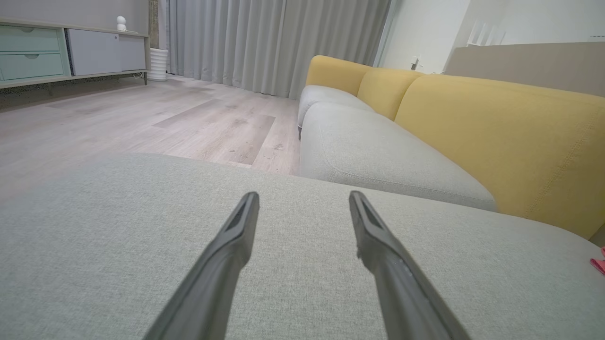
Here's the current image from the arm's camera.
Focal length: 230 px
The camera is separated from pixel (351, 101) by 73.9 inches.
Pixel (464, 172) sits 30.0 inches from the camera.
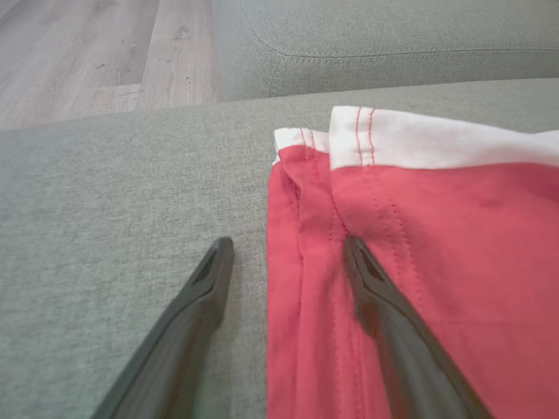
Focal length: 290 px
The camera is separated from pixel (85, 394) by 2.8 inches.
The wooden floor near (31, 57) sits 39.6 inches from the camera.
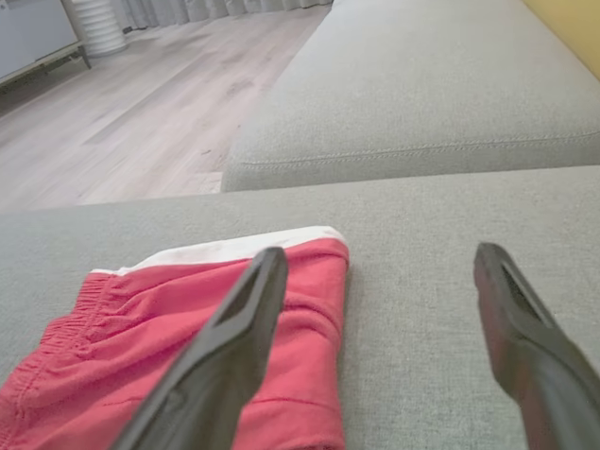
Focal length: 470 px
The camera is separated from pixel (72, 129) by 79.9 inches.
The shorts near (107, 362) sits 10.0 inches from the camera.
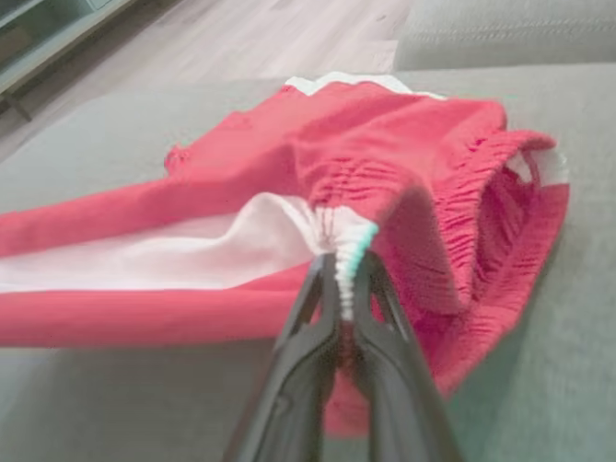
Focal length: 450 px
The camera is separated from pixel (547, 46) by 16.4 inches.
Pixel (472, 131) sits 8.1 inches from the camera.
